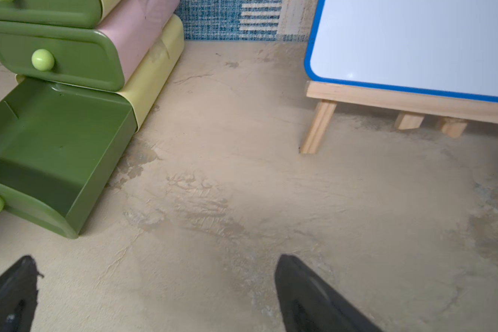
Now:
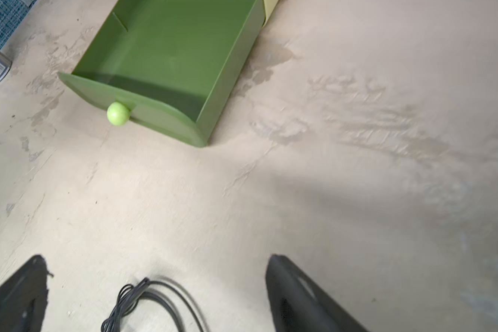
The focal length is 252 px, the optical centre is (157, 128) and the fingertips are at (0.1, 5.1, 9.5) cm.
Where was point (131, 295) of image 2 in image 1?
out of view
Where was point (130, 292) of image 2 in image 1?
out of view
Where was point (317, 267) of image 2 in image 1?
out of view
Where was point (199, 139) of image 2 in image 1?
[70, 230]
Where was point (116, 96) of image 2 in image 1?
out of view
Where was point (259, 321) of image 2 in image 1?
out of view
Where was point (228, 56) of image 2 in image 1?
[105, 158]
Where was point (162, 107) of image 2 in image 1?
[32, 201]
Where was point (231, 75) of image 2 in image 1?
[106, 169]
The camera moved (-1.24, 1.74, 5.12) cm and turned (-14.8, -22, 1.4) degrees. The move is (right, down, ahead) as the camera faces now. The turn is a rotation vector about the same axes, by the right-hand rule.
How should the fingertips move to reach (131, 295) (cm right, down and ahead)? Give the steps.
In image 1: out of view, so can't triangulate
Depth by eye ≈ 20.8 cm
Right of the camera ≈ -2.2 cm
Down from the camera ≈ 12.8 cm
Offset = (right, down, depth) - fingertips = (-2.2, 12.8, 20.8) - (0.1, 5.1, 9.5) = (-2.3, 7.7, 11.3) cm
Is that point where the fingertips would close? no
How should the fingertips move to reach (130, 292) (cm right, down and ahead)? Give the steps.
In image 1: out of view, so can't triangulate
Depth by eye ≈ 21.2 cm
Right of the camera ≈ -2.3 cm
Down from the camera ≈ 12.9 cm
Offset = (right, down, depth) - fingertips = (-2.3, 12.9, 21.2) - (0.1, 5.1, 9.5) = (-2.4, 7.8, 11.7) cm
Is that point where the fingertips would close? no
